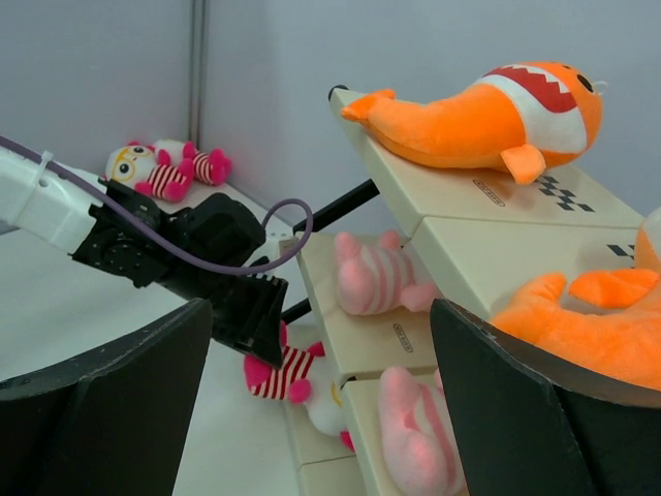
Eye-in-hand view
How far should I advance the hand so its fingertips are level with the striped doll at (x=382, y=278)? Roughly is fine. Around 18 centimetres forward.
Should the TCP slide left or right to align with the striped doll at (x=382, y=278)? It's right for the striped doll at (x=382, y=278).
